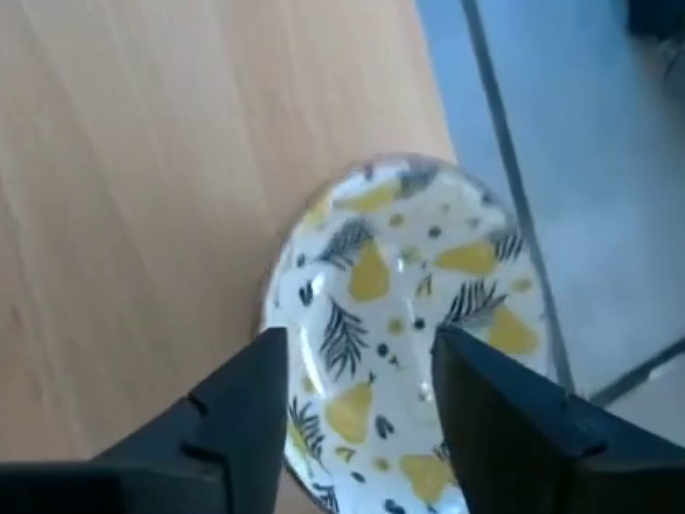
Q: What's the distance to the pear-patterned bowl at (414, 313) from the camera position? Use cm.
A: The depth at the pear-patterned bowl at (414, 313) is 22.8cm.
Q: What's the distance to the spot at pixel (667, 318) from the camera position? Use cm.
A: The depth at the spot at pixel (667, 318) is 205.2cm.
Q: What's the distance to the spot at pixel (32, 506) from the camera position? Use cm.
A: The depth at the spot at pixel (32, 506) is 3.3cm.
